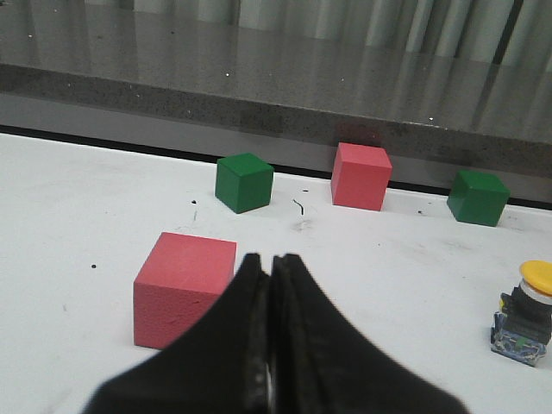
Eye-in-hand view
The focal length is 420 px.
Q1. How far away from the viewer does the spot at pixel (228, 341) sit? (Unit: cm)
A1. That's 7 cm.

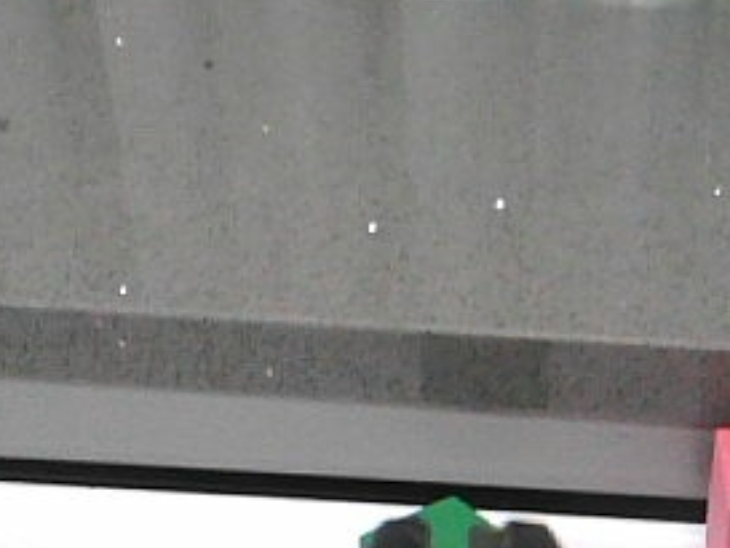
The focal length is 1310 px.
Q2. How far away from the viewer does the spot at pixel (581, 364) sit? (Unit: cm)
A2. That's 57 cm.

